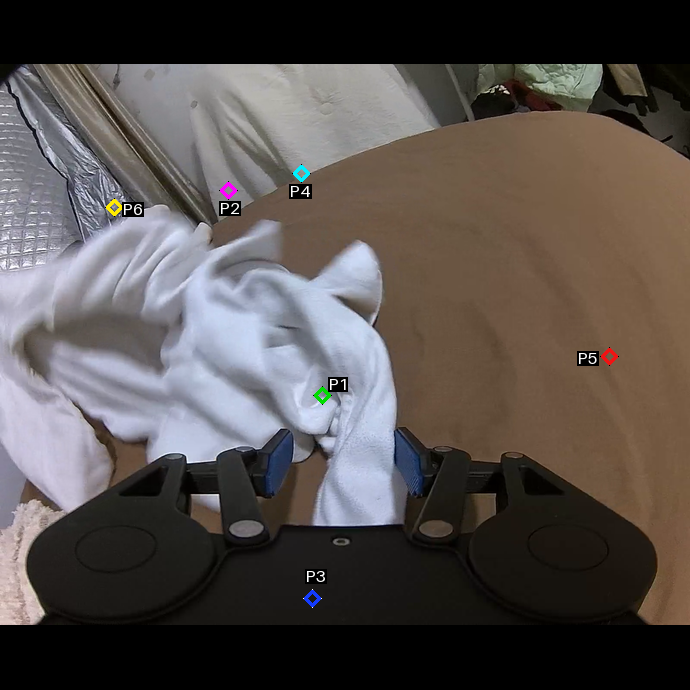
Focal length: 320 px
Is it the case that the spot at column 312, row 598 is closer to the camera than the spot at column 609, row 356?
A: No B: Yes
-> B
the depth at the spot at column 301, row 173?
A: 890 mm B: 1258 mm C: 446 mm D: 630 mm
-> A
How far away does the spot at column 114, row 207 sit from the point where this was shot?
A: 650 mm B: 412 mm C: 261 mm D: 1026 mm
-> D
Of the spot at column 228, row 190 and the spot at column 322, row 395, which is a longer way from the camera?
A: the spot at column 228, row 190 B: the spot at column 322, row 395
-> A
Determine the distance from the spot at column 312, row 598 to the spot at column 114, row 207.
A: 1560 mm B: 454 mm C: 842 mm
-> A
